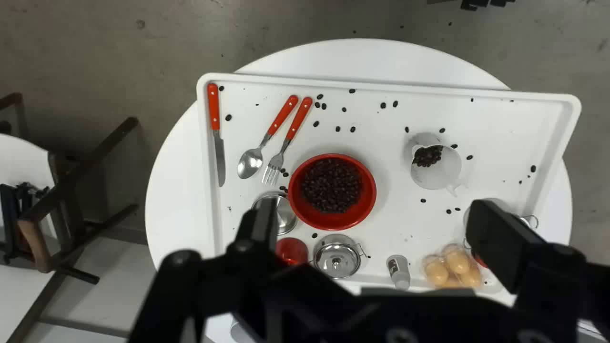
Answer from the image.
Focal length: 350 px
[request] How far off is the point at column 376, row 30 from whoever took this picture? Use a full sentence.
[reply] In this image, the depth of the point at column 376, row 30 is roughly 1328 mm.
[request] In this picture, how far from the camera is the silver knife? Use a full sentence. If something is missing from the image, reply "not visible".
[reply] Looking through the camera, the silver knife is about 682 mm away.
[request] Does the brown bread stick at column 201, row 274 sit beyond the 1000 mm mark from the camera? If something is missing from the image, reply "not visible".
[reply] not visible
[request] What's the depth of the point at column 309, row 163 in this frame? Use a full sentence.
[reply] The point at column 309, row 163 sits 652 mm from the camera.
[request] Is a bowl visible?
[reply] Yes.
